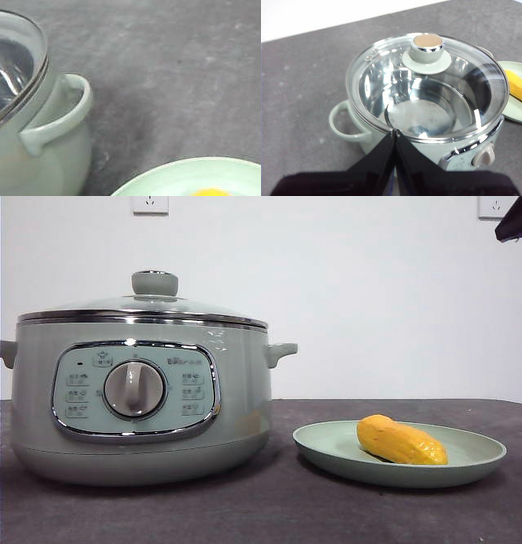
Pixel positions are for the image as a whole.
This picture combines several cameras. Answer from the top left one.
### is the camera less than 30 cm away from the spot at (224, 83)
no

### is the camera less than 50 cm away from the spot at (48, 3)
no

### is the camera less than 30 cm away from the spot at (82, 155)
no

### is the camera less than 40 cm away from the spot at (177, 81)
no

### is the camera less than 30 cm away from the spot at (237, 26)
no

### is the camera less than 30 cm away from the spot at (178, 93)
no

